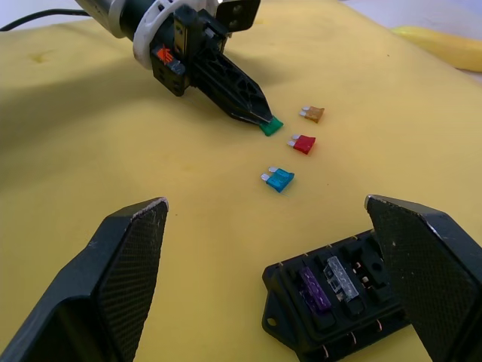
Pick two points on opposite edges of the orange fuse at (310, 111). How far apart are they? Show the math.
True size ~ 1.9 cm
Edge pixels: (303, 108), (321, 116)
Size in pixels = sqrt((321 - 303)**2 + (116 - 108)**2) = 20 px
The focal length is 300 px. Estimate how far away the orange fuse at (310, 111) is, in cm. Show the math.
Distance = focal length * true size / size in pixels = 300 * 1.9 / 20 = 28.5 cm
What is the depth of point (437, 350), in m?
0.069
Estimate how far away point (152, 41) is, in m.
0.237
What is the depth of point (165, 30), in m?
0.233
